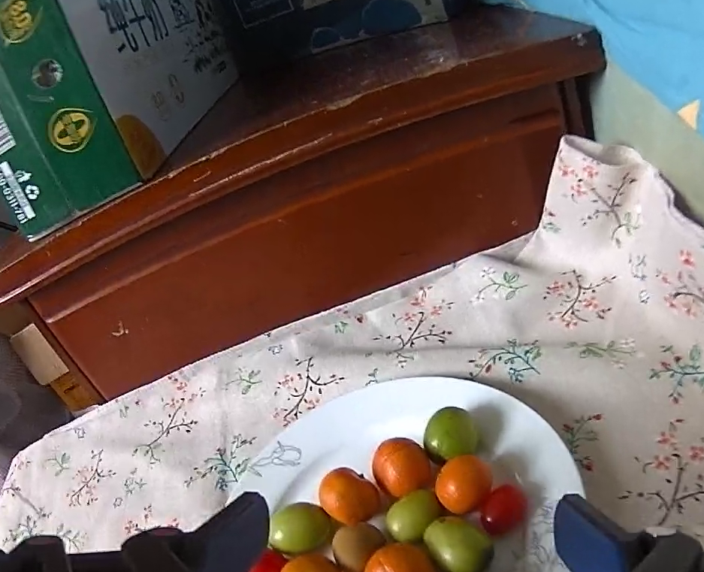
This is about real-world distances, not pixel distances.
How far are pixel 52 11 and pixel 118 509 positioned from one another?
0.346 metres

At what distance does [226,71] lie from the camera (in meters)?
0.565

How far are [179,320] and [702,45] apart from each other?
394 mm

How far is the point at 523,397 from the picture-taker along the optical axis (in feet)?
1.038

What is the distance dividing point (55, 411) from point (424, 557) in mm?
568

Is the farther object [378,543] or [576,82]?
[576,82]

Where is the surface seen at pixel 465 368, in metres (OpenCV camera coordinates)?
(0.071, 0.051, 0.344)

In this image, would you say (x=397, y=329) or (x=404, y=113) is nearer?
(x=404, y=113)

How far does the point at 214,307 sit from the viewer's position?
42.4 centimetres

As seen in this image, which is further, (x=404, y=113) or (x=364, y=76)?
(x=364, y=76)

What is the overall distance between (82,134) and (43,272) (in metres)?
0.109

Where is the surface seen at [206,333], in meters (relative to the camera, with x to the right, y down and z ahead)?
(-0.117, 0.035, 0.437)

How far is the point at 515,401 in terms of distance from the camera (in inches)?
11.81

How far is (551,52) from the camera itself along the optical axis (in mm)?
328

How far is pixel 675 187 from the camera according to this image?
286mm

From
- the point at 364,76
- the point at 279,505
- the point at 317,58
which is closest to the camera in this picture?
the point at 279,505

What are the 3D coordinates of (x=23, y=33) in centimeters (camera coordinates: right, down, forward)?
(-21.1, -16.8, 28.7)

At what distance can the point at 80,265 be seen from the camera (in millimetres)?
374

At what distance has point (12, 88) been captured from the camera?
30.6 cm

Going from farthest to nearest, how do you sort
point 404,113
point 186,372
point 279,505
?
point 186,372 → point 404,113 → point 279,505

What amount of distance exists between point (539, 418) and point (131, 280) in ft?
0.993

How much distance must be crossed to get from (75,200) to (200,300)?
0.408 ft

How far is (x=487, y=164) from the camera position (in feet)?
1.257
